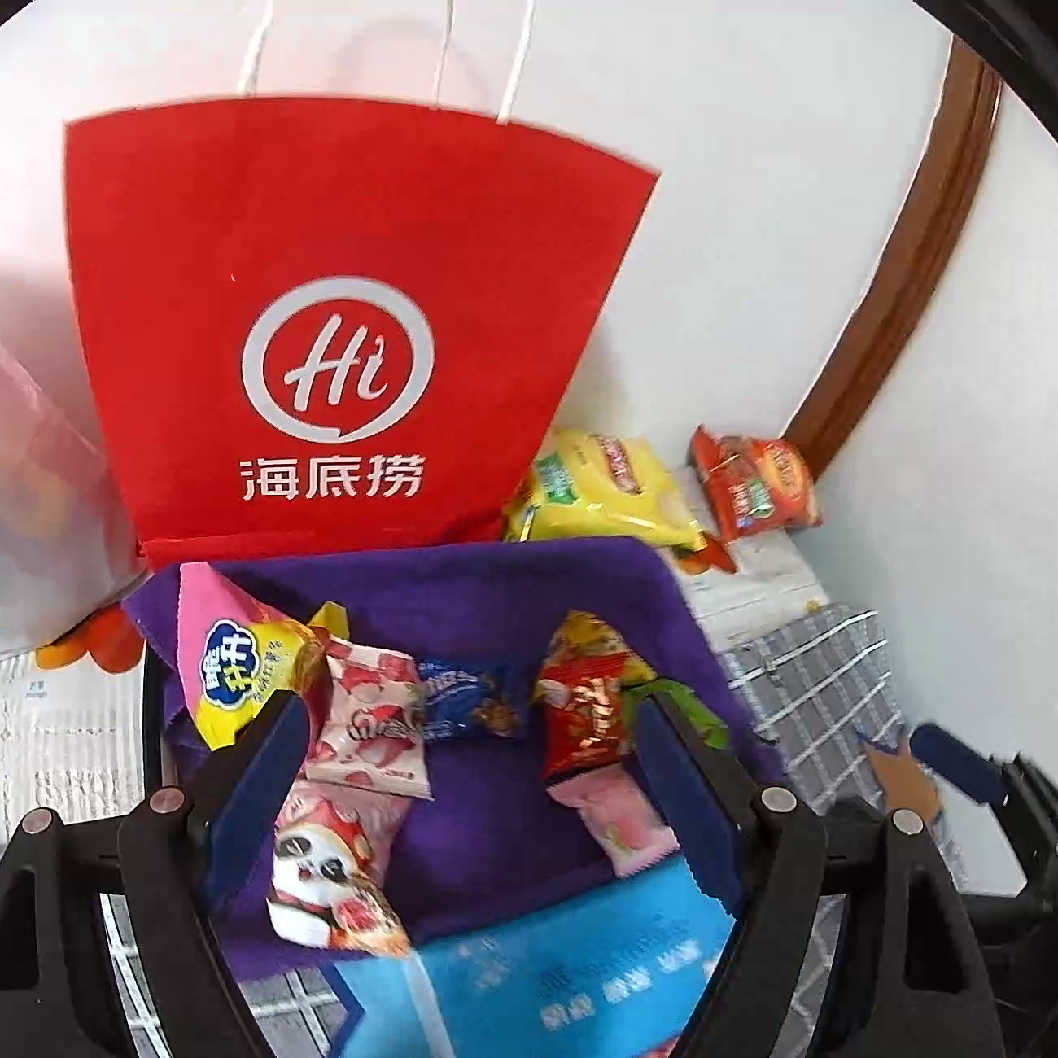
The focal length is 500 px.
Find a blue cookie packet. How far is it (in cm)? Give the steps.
Pixel: (465, 699)
Endpoints: (471, 664), (476, 736)
Span in the image = √((476 − 471)² + (736 − 664)²) = 72 px
Actual span ≈ 4.0 cm
Depth = focal length × actual span ÷ span in the image = 500 × 4.0 ÷ 72 = 27.8 cm
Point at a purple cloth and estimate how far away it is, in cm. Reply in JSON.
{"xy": [487, 854], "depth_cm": 22.2}
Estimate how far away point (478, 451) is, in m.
0.257
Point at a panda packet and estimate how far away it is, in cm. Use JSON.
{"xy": [334, 839], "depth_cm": 16.7}
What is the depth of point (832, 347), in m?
0.447
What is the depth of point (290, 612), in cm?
28.1
